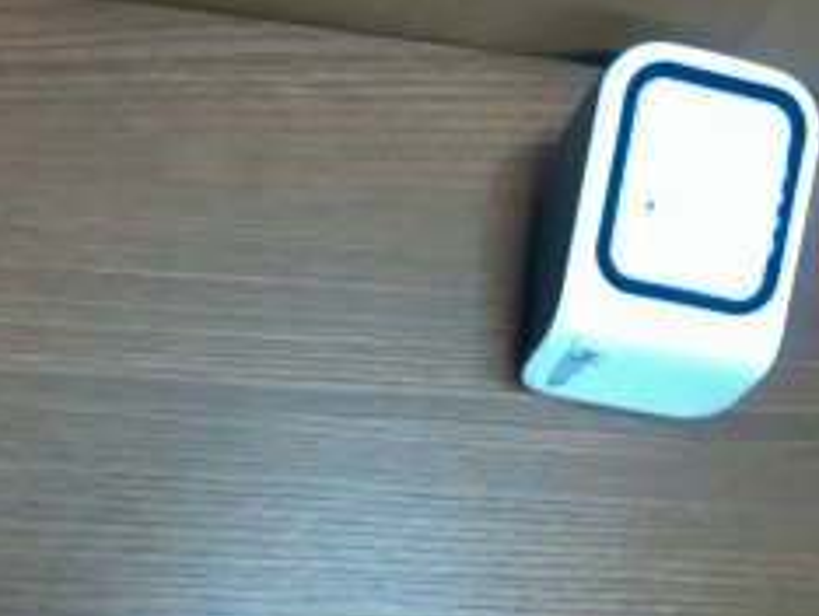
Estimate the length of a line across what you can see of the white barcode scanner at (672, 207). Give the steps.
Real span ~ 13.6 cm
Edge pixels: (632, 408), (703, 55)
Span in pixels = sqrt((703 - 632)**2 + (408 - 55)**2) = 360 px
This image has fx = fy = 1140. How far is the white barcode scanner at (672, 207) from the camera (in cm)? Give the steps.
Depth = focal length * real span / span in pixels = 1140 * 13.6 / 360 = 43.1 cm
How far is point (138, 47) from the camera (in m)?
0.47
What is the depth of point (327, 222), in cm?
46.8
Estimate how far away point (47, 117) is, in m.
0.45
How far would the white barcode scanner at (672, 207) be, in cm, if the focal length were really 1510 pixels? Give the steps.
Depth = focal length * real span / span in pixels = 1510 * 13.6 / 360 = 57.0 cm
